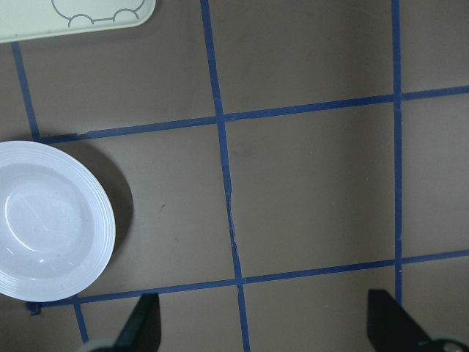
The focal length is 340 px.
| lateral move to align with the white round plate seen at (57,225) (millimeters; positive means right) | -262 |
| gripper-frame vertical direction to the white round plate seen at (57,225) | down |
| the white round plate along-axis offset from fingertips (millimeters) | 310 |
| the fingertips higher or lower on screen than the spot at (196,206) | lower |
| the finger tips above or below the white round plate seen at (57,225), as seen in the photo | below |
